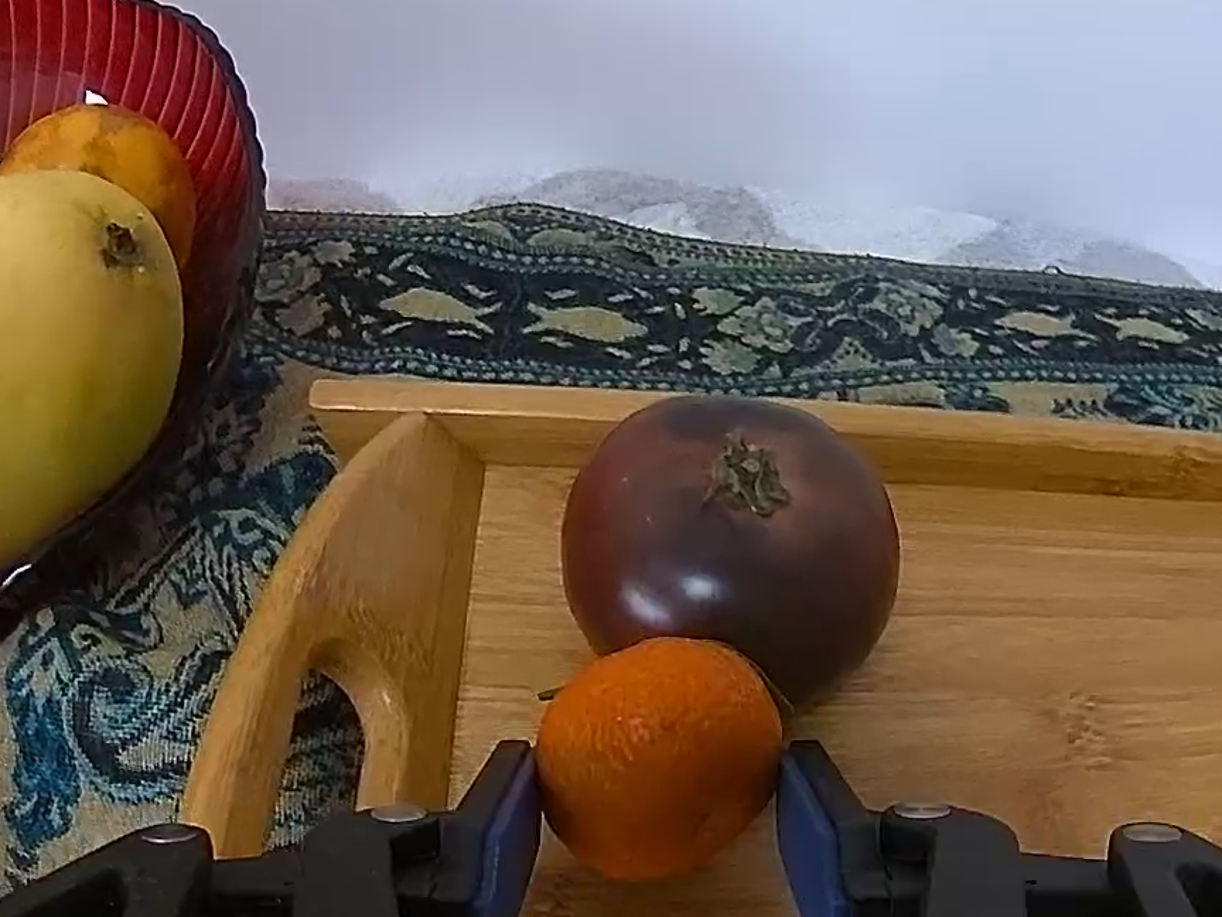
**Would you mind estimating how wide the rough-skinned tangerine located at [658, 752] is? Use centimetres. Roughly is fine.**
Something like 4 centimetres.

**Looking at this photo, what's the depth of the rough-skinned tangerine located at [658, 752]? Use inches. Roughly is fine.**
Depth: 5 inches.

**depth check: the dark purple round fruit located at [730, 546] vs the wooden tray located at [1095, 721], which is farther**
I'd go with the wooden tray.

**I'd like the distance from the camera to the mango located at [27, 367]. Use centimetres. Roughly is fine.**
18 centimetres from the camera.

